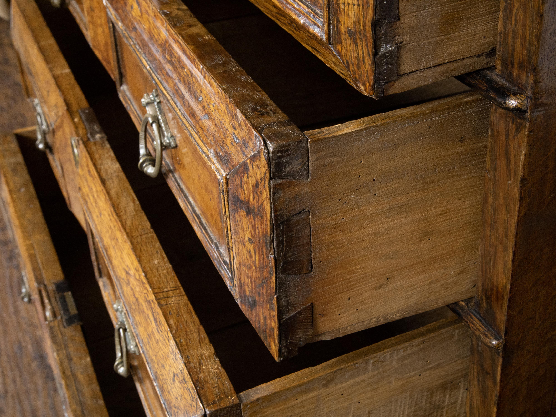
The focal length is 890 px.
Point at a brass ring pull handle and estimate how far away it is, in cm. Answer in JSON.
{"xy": [158, 133], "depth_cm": 74.8}
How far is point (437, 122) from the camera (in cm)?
61.1
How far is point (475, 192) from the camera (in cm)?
65.0
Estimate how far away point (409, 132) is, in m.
0.60
